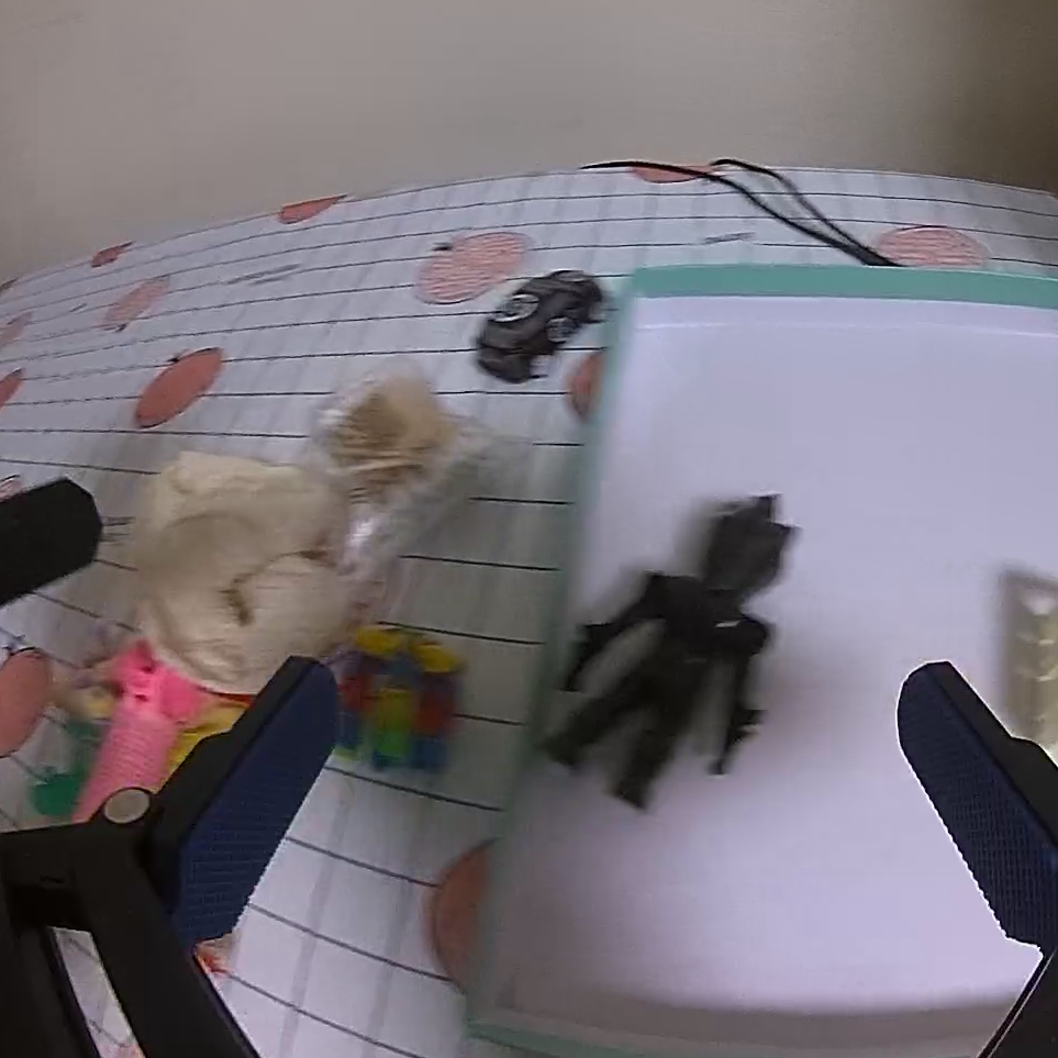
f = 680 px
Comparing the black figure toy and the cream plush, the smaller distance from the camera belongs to the black figure toy.
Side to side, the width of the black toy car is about 1.3 inches.
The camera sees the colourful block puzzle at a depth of 6.6 inches.
